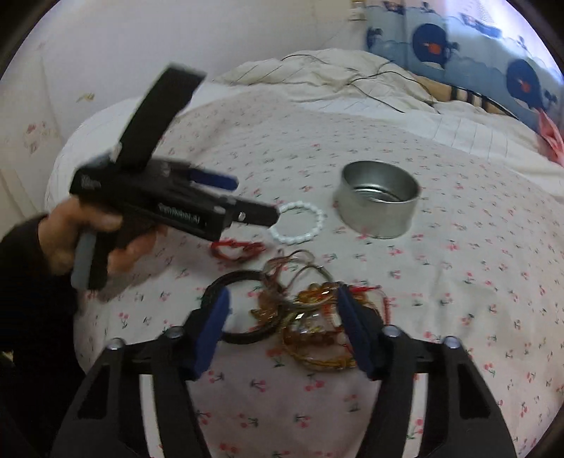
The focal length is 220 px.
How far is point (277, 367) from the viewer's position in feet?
0.469

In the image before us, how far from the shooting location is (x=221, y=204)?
0.430 ft

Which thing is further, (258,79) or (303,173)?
(258,79)

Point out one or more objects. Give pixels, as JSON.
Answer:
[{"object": "dark bangle", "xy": [243, 338]}, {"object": "round metal tin", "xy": [379, 198]}, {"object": "red cord bracelet", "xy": [232, 252]}, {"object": "white bead bracelet", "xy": [319, 215]}]

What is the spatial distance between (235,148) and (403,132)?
0.394 m

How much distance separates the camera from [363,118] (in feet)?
1.612

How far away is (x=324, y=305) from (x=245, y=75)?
0.804 meters

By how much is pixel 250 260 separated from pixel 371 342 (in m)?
0.166

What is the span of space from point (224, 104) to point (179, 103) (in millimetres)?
434

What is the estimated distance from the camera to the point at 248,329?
0.168m

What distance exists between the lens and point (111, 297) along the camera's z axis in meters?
0.184

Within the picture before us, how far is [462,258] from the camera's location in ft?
0.575

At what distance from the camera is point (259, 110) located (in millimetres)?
528

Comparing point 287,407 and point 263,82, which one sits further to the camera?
point 263,82

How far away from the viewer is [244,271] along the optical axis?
209 millimetres

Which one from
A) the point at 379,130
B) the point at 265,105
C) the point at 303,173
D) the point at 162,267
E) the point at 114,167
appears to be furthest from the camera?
the point at 265,105

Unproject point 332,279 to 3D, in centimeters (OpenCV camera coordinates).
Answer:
(4.6, 4.0, 19.6)

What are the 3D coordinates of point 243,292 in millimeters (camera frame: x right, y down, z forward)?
(-37, 52, 196)
